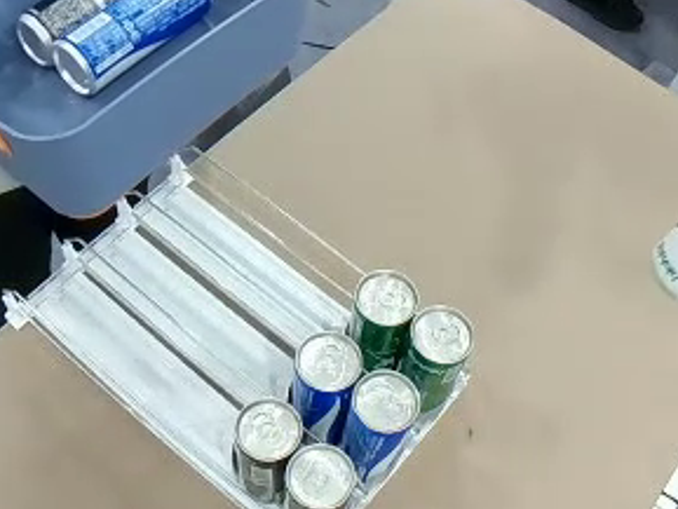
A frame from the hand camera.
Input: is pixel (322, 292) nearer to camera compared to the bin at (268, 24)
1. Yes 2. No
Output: 2
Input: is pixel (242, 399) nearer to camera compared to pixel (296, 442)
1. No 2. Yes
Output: 1
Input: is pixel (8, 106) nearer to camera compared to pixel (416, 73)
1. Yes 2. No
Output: 1
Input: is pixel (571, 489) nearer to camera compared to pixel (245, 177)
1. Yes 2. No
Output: 1
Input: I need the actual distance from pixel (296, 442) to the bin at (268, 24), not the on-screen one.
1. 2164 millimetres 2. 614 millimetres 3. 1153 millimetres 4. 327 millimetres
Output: 4
